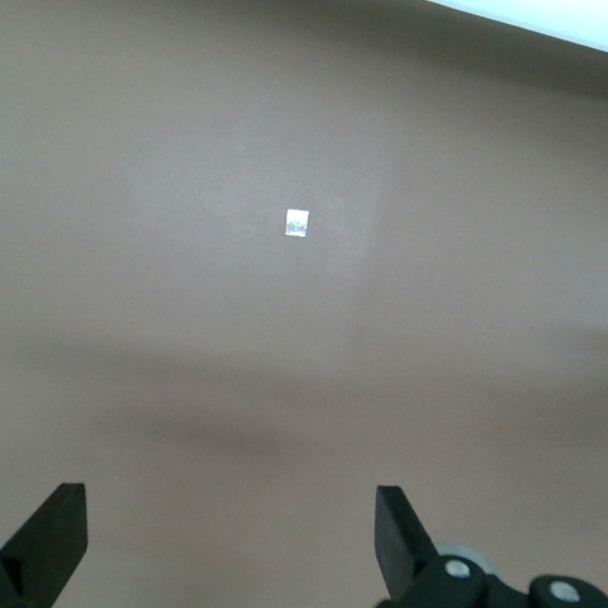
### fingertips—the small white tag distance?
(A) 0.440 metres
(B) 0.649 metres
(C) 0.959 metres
A

